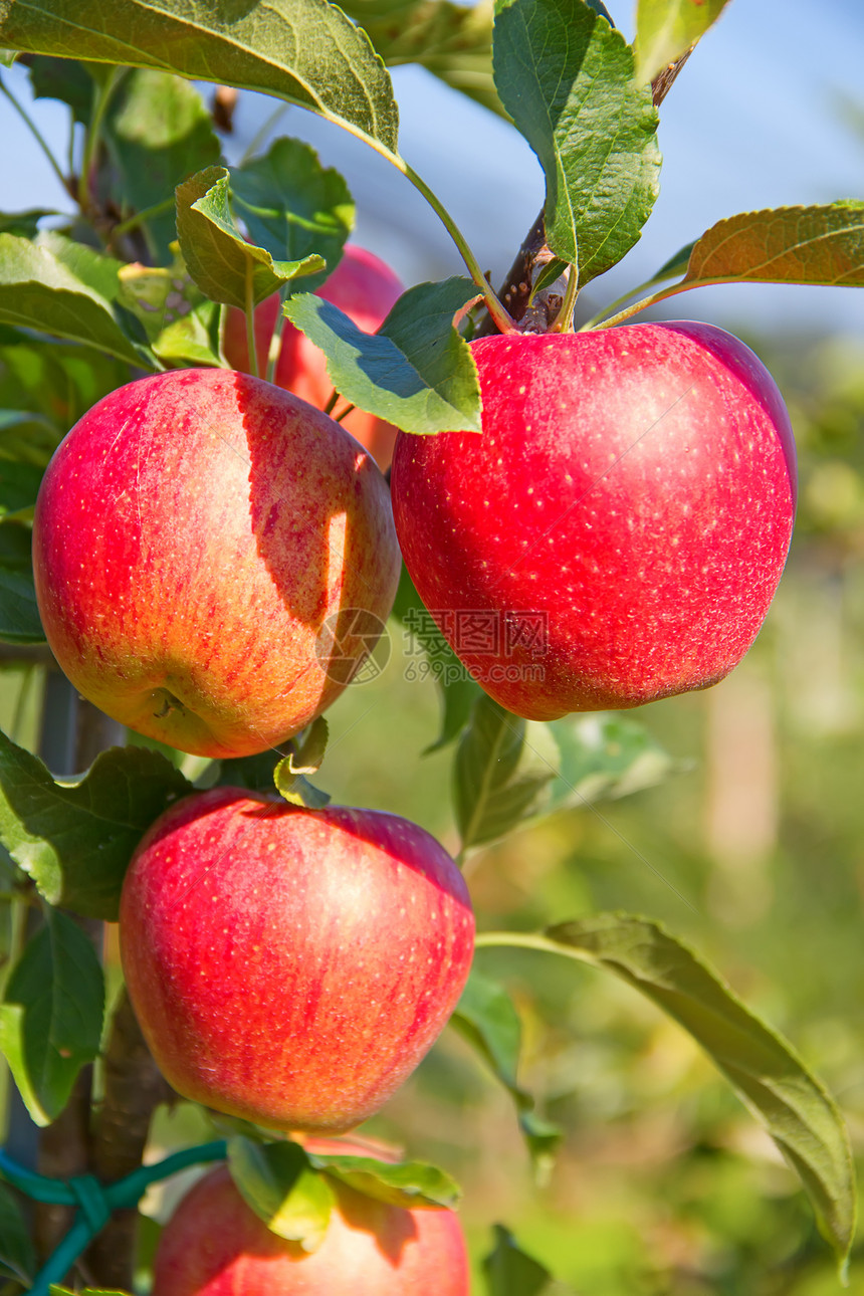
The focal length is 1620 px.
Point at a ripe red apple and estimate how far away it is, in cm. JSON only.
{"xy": [601, 517], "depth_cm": 28.4}
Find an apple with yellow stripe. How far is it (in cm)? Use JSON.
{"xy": [213, 559], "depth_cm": 29.1}
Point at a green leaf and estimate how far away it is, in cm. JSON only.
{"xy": [501, 1056], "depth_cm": 39.1}
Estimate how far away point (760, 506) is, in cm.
29.5
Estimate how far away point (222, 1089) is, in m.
0.315
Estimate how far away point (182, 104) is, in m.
0.408
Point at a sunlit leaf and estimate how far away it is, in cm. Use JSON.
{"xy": [547, 767], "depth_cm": 40.6}
